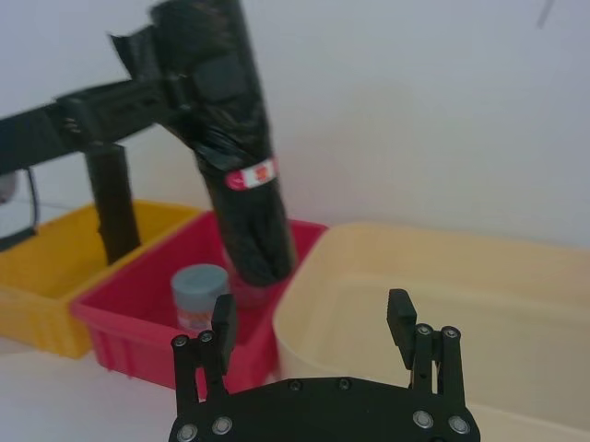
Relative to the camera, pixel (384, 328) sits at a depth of 394 millimeters.
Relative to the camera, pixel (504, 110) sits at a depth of 425 millimeters.
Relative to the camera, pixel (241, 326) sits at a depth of 393 millimeters.
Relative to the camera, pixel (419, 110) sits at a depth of 452 millimeters.
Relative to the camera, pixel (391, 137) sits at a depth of 474 millimeters.
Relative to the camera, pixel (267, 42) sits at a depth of 475 millimeters.
